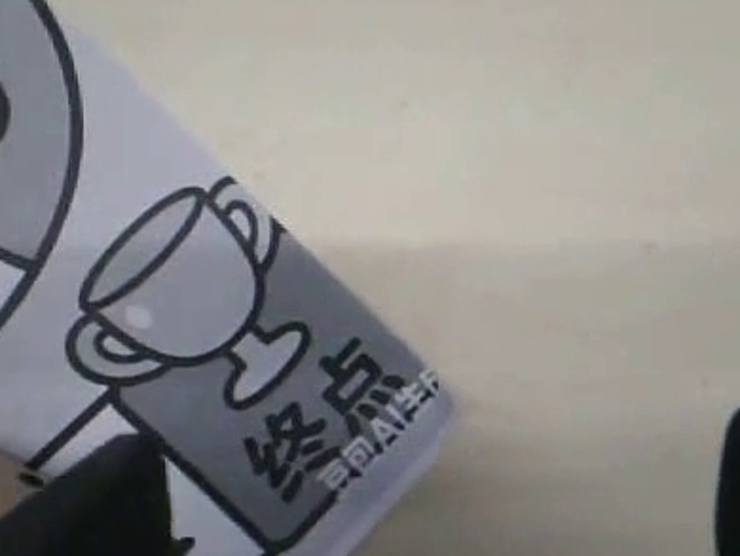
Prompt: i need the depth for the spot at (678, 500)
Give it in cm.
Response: around 19.5 centimetres

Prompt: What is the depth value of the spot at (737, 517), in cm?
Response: around 10.3 centimetres

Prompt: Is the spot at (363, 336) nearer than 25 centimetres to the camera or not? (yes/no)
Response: yes

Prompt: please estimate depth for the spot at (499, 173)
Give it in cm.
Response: around 19.4 centimetres

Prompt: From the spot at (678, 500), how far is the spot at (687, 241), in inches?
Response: around 2.1 inches

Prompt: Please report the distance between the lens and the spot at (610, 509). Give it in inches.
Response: around 7.7 inches

